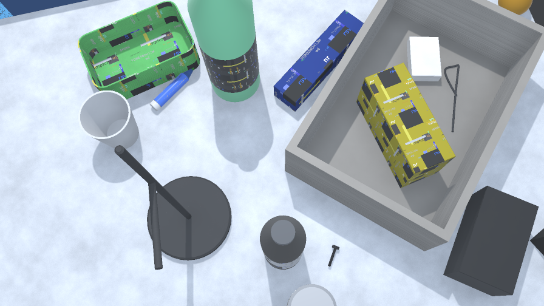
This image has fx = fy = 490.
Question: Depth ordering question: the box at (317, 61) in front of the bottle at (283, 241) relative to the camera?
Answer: No.

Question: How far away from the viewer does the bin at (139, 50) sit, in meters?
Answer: The camera sees the bin at (139, 50) at a depth of 0.902 meters.

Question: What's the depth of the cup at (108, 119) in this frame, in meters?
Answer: The distance between the lens and the cup at (108, 119) is 0.846 meters.

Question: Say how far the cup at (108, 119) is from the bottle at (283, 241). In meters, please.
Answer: The distance of the cup at (108, 119) from the bottle at (283, 241) is about 0.418 meters.

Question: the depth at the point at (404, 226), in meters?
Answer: The camera's distance to the point at (404, 226) comes out to 0.728 meters.

